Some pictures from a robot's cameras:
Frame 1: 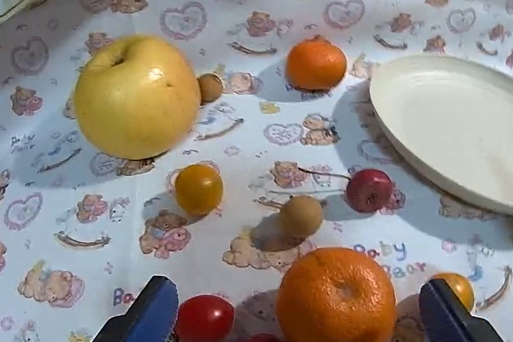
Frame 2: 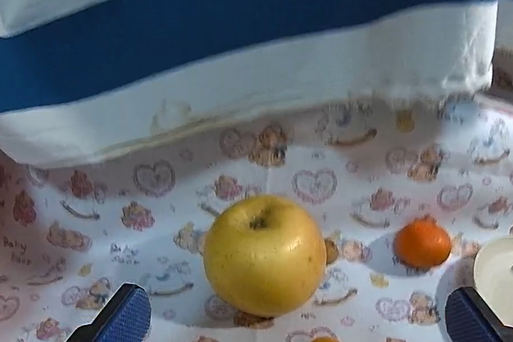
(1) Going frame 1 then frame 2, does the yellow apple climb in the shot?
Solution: no
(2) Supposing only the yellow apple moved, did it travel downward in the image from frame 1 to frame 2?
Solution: yes
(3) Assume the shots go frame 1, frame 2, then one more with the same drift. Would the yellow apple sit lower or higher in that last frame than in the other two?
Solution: lower
